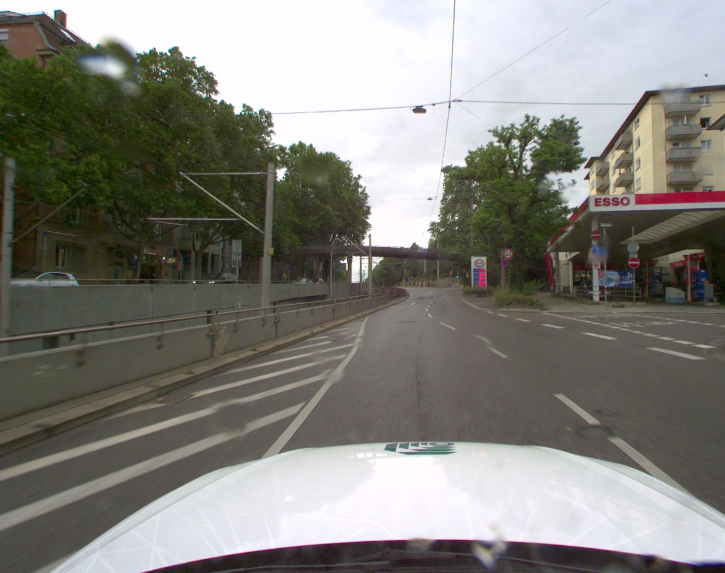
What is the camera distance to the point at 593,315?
16978 mm

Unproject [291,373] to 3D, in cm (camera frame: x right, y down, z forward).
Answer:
(-121, 153, 792)

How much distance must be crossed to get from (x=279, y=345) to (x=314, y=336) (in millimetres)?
3028

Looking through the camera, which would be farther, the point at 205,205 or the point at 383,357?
the point at 205,205

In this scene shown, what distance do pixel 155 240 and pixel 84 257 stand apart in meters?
5.69

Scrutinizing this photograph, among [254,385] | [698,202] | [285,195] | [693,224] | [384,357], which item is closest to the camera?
[254,385]

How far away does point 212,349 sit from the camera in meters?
9.27

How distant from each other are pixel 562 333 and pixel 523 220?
15.6 m

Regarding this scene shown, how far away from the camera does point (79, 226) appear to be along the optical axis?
39.4 meters

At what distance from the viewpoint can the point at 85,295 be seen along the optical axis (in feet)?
55.9

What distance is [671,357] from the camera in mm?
7392

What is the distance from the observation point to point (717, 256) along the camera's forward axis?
118ft

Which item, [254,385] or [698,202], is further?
[698,202]

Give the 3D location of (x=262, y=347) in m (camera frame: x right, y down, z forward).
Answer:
(-2.35, 1.47, 10.87)

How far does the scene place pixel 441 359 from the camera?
8.55 metres

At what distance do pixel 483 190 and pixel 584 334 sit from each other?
14825 mm

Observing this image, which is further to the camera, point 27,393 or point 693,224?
point 693,224

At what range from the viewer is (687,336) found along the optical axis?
952cm

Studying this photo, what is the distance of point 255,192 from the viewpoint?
46460 millimetres

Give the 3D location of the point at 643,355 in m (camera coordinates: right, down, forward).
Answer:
(5.53, 1.33, 7.79)

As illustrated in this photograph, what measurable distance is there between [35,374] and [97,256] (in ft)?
135

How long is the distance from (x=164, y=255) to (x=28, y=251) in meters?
13.8

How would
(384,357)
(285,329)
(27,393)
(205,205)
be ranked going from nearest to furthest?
(27,393)
(384,357)
(285,329)
(205,205)
